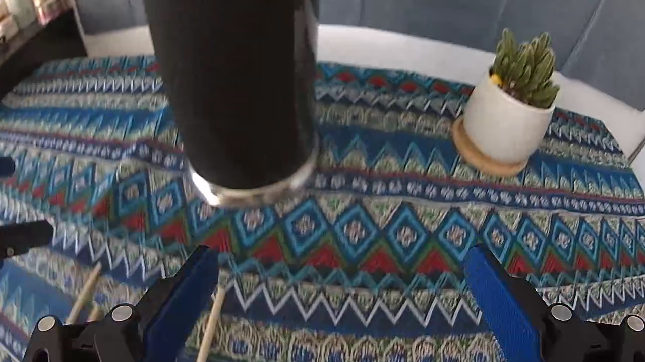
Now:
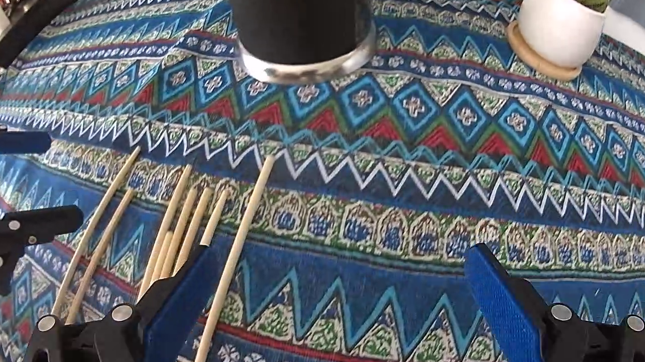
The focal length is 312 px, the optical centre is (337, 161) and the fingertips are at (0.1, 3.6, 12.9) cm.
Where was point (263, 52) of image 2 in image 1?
[210, 174]
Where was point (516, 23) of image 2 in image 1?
[462, 120]
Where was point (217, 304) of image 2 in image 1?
out of view
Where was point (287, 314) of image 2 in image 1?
out of view
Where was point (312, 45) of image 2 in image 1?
[256, 169]
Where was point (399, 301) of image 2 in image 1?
out of view
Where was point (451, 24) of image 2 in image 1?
[395, 129]
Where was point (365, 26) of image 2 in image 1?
[309, 142]
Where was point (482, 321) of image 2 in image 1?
out of view
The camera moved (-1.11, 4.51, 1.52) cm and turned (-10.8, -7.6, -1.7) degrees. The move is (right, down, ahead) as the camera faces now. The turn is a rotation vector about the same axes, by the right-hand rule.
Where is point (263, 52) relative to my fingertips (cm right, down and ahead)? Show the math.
In image 1: (210, 174)
Lens distortion: too large to triangulate
Estimated depth ~ 20.5 cm
Right of the camera ~ -5.2 cm
Down from the camera ~ -7.6 cm
From the fingertips = (right, down, depth) - fingertips = (-5.2, -7.6, 20.5) - (0.1, 3.6, 12.9) = (-5.3, -11.2, 7.6) cm
Between the fingers? no
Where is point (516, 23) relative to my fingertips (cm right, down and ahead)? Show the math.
In image 1: (462, 120)
Lens distortion: too large to triangulate
Estimated depth ~ 24.5 cm
Right of the camera ~ 17.4 cm
Down from the camera ~ -13.5 cm
From the fingertips = (right, down, depth) - fingertips = (17.4, -13.5, 24.5) - (0.1, 3.6, 12.9) = (17.3, -17.1, 11.6) cm
Between the fingers? no
